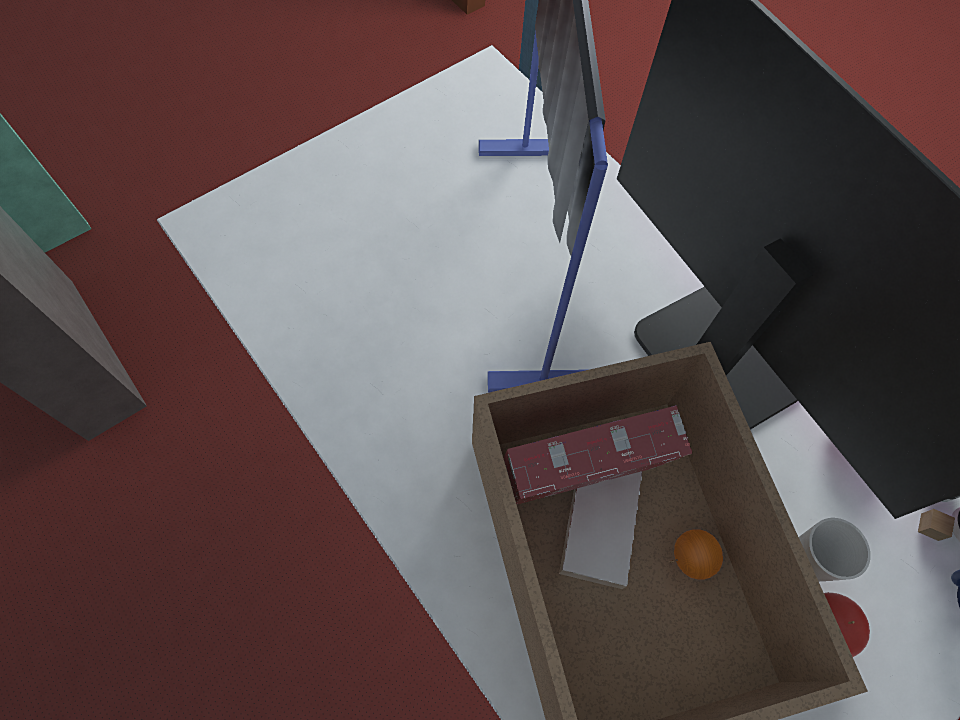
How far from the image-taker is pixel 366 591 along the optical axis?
1591mm

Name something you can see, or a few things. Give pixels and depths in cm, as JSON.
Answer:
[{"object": "cube", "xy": [936, 525], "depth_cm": 89.5}]

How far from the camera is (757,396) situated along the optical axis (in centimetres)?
98.7

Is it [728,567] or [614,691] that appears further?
[728,567]

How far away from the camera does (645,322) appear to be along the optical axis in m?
1.035

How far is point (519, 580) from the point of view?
0.762m

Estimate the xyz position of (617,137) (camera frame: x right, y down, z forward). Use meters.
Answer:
(0.444, -0.719, 2.213)

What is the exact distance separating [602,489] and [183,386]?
1.306 metres

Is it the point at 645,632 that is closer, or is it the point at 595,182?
the point at 595,182

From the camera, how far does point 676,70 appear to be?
80.8cm

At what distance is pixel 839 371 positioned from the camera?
791 millimetres

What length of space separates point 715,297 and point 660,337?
0.111 meters

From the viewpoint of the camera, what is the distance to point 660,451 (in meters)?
0.760

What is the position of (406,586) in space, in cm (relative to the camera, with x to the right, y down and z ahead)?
(-17.1, 52.8, 159.9)

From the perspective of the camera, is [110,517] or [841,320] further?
[110,517]

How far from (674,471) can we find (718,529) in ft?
0.305

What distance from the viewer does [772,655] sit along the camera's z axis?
2.737ft

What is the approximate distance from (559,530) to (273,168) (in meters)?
0.754
